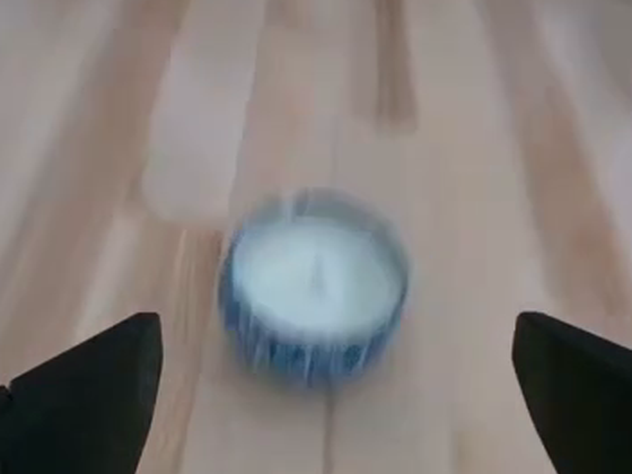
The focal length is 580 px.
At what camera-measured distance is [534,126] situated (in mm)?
340

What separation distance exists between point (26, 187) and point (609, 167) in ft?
0.982

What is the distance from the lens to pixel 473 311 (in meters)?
0.247

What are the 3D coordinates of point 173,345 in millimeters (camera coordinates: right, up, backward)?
(-53, -41, -214)

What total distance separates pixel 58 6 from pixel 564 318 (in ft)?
1.085

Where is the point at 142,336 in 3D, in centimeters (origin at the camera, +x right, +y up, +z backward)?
(-2.9, -1.6, -9.4)

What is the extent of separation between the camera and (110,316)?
21.8cm

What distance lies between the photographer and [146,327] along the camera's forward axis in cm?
9.8

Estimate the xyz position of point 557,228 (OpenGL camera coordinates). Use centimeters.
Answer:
(11.7, 0.4, -28.8)

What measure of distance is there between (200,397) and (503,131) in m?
0.227

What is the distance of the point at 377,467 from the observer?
0.648ft

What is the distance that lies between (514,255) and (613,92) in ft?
0.574

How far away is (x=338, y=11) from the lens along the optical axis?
0.390 meters

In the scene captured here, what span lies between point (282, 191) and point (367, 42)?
14.9 cm

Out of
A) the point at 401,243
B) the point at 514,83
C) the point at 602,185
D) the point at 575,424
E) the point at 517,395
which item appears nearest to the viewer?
the point at 575,424

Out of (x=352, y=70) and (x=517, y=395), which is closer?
(x=517, y=395)

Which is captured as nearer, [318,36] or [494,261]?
[494,261]

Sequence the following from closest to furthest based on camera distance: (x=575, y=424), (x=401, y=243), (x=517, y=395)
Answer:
1. (x=575, y=424)
2. (x=517, y=395)
3. (x=401, y=243)

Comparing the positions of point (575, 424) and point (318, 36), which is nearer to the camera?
point (575, 424)

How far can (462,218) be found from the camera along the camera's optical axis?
0.283m

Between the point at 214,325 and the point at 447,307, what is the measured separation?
97mm

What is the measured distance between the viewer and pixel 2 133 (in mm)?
271

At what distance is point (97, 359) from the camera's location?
0.269ft
